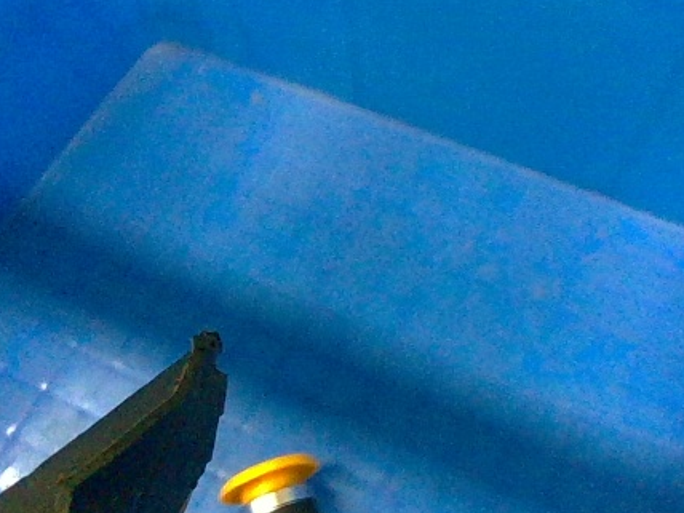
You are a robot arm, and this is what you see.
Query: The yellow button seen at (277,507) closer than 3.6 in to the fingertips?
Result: no
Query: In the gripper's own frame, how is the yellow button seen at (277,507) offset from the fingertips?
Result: 2.5 in to the left / 5.1 in down / 2.7 in forward
